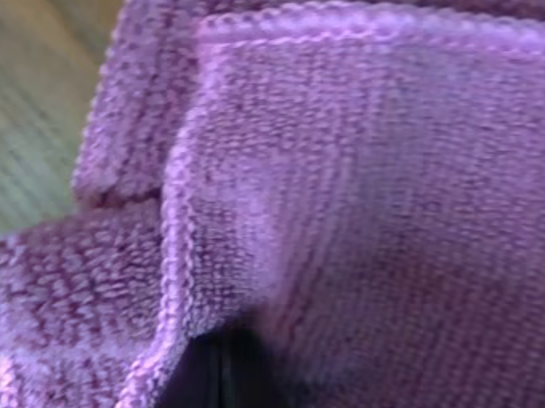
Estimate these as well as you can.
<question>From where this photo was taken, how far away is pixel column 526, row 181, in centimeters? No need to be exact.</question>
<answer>Estimated at 9 centimeters.</answer>
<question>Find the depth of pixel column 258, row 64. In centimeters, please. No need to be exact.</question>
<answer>Pixel column 258, row 64 sits about 8 centimeters away.</answer>
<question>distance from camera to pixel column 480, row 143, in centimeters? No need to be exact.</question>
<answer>9 centimeters, roughly.</answer>
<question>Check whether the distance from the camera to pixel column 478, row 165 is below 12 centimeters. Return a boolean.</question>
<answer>True</answer>
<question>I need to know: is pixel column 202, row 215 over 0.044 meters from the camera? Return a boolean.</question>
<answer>True</answer>
